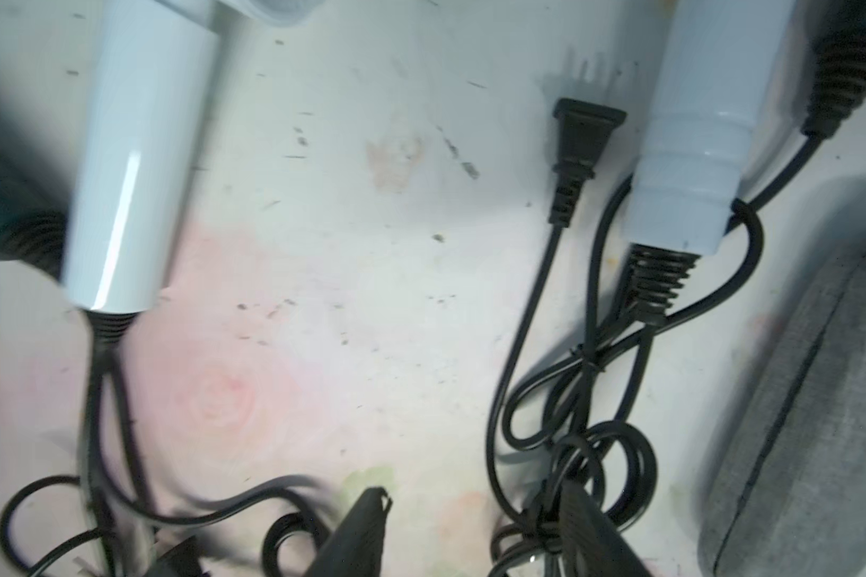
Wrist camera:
Operator: Horizontal and vertical move so the jaws point at the black plug at (588,123)? Measure in m.
Robot: 0.049 to the right, 0.081 up
Operator: I want to know how far the white hammer-shaped blow dryer at (157,59) is from the camera. Measure in m. Number only.
Robot: 0.133
Operator: How far are the pincers' tips from the grey felt roll at (859,397)? Measure in m. Number only.
Robot: 0.146
